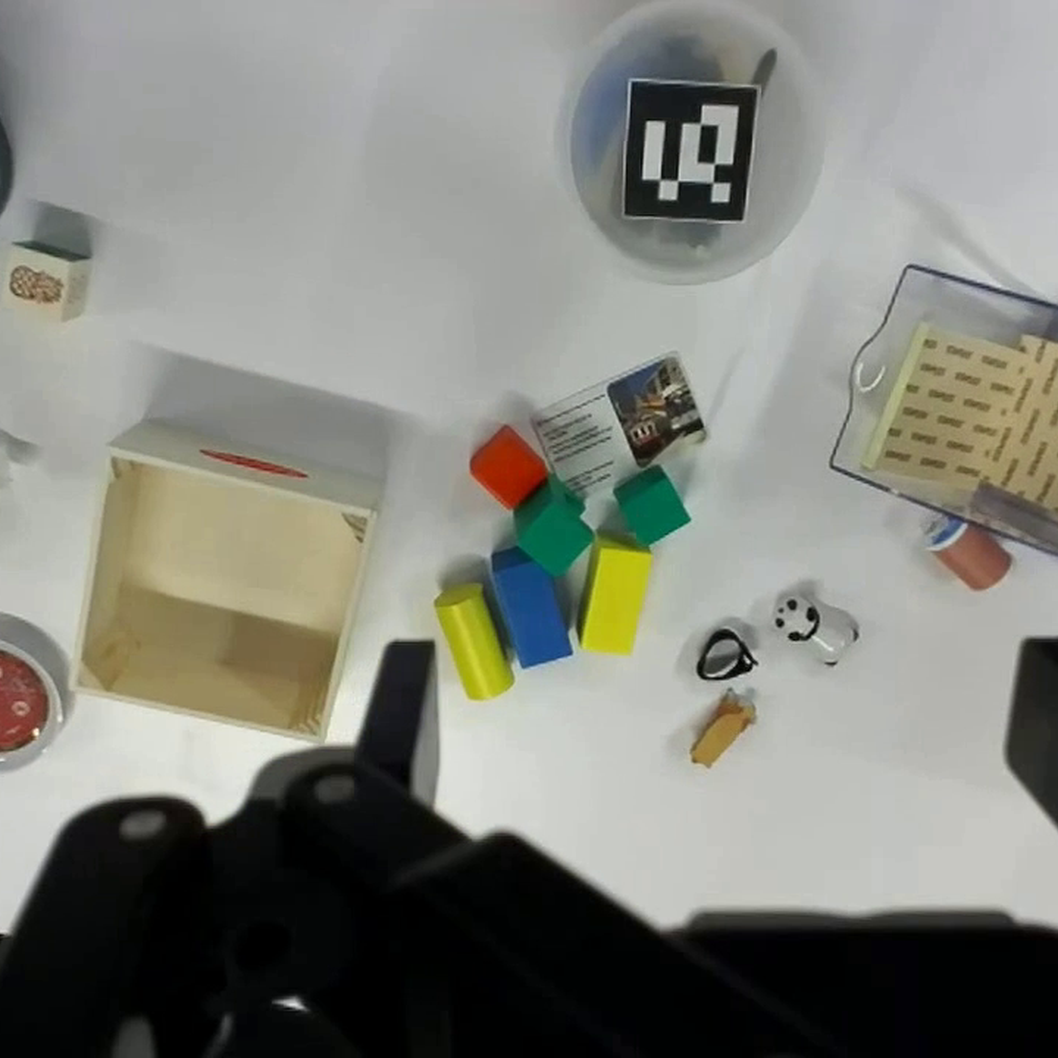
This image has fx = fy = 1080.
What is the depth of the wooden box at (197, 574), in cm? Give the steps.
Physical size ≈ 14.0 cm
Edge pixels: (93, 551), (353, 609)
Size in pixels = √((353 − 93)² + (609 − 551)²) = 266 px
Distance from the camera = focal length × physical size ÷ size in pixels = 1080 × 14.0 ÷ 266 = 56.8 cm
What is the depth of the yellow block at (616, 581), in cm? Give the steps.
Physical size ≈ 6.2 cm
Edge pixels: (606, 652), (623, 543)
Size in pixels = √((623 − 606)² + (652 − 543)²) = 110 px
Distance from the camera = focal length × physical size ÷ size in pixels = 1080 × 6.2 ÷ 110 = 60.9 cm
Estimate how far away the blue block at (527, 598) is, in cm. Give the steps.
Physical size ≈ 6.6 cm
Edge pixels: (512, 548), (546, 662)
Size in pixels = √((546 − 512)² + (662 − 548)²) = 119 px
Distance from the camera = focal length × physical size ÷ size in pixels = 1080 × 6.6 ÷ 119 = 59.9 cm
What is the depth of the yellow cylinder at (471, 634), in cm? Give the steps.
Physical size ≈ 6.5 cm
Edge pixels: (455, 588), (493, 696)
Size in pixels = √((493 − 455)² + (696 − 588)²) = 114 px
Distance from the camera = focal length × physical size ÷ size in pixels = 1080 × 6.5 ÷ 114 = 61.6 cm
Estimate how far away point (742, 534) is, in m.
0.606
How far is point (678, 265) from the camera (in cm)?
48.1
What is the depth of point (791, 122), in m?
0.464
